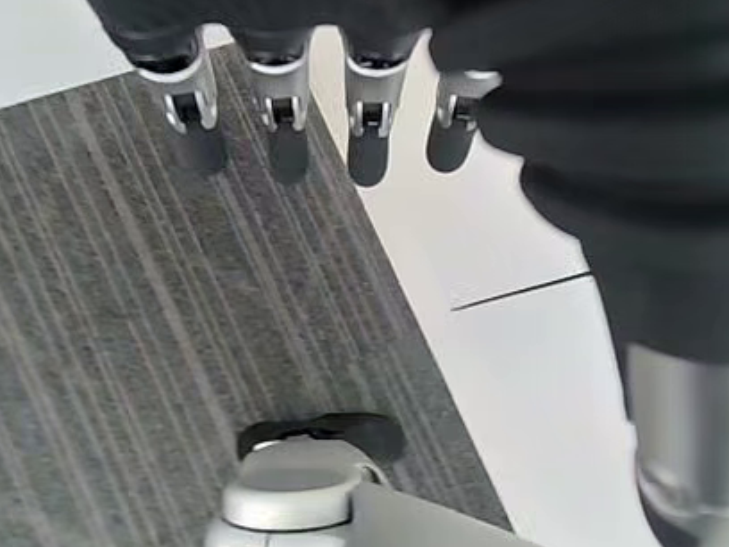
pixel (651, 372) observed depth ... 0.074 meters.
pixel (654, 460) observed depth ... 0.081 meters.
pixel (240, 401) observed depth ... 0.641 meters.
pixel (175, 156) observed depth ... 0.669 meters.
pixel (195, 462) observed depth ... 0.620 meters.
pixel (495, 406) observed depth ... 0.601 meters.
